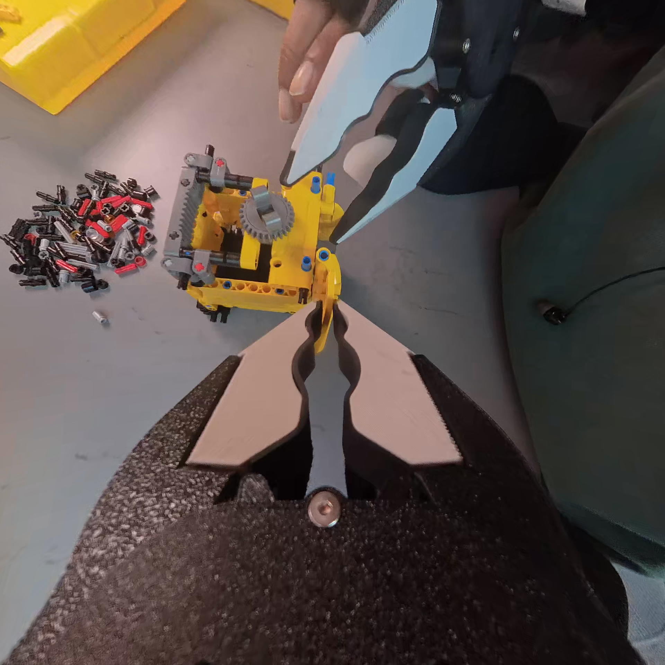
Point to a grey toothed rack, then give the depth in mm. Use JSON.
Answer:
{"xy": [185, 212], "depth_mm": 155}

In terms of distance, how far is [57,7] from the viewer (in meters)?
0.270

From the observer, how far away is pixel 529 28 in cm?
15.8

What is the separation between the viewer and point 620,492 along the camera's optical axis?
184mm

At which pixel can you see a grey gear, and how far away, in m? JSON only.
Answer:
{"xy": [267, 218], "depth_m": 0.141}

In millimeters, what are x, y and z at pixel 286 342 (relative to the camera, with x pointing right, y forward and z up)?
(-17, 103, -4)

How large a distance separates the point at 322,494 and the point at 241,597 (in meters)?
0.019

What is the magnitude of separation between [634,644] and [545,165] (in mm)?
483

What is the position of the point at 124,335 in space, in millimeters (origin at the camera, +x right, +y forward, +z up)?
(-169, 227, -3)

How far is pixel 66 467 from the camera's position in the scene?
0.203 meters

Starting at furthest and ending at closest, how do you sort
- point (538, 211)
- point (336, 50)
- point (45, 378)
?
1. point (538, 211)
2. point (45, 378)
3. point (336, 50)

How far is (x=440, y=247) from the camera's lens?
278mm

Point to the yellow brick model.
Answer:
(259, 248)

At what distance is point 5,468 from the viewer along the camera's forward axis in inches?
7.81

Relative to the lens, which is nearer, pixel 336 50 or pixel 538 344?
pixel 336 50

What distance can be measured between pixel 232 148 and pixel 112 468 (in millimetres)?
293

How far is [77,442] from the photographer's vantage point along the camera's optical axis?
0.680 ft

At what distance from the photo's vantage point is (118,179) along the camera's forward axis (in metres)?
0.251

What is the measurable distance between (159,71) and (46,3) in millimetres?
120

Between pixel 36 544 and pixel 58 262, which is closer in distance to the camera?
pixel 36 544

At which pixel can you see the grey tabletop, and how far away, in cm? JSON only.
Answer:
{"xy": [108, 378], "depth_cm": 21.9}

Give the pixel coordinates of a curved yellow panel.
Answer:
[325,316]
